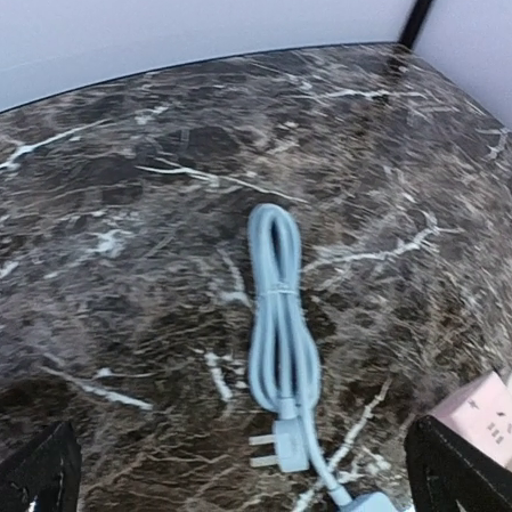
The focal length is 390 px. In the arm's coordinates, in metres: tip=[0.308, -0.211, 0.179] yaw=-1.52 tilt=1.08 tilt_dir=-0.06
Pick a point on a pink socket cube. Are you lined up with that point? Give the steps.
Pink socket cube: pixel (480, 412)
Spot straight below the gripper: (200, 477)
Error right in the picture ≈ 0.184 m
Error up in the picture ≈ 0.022 m
Picture right, in the arm's axes = (cos(yaw), sin(yaw)) = (cos(-1.52), sin(-1.52)) = (0.051, -0.999)
Picture up, in the arm's axes = (-sin(yaw), cos(yaw)) = (0.999, 0.051)
Move = error right × picture right + error up × picture up = 0.184 × (0.051, -0.999) + 0.022 × (0.999, 0.051) = (0.031, -0.183) m
Goal = tip + move = (0.308, -0.211) + (0.031, -0.183) = (0.339, -0.394) m
Distance to move = √(0.031² + (-0.183)²) = 0.186 m
Lined up (within 0.02 m)? 0.186 ≥ 0.02, so no
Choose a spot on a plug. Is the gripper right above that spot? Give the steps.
Plug: pixel (290, 455)
Spot straight below the gripper: (200, 477)
Error right in the picture ≈ 0.052 m
Error up in the picture ≈ 0.011 m
Picture right, in the arm's axes = (cos(yaw), sin(yaw)) = (cos(-1.52), sin(-1.52)) = (0.051, -0.999)
Picture up, in the arm's axes = (-sin(yaw), cos(yaw)) = (0.999, 0.051)
Move = error right × picture right + error up × picture up = 0.052 × (0.051, -0.999) + 0.011 × (0.999, 0.051) = (0.014, -0.051) m
Goal = tip + move = (0.308, -0.211) + (0.014, -0.051) = (0.322, -0.262) m
Distance to move = √(0.014² + (-0.051)²) = 0.053 m
Lined up (within 0.02 m)? 0.053 ≥ 0.02, so no
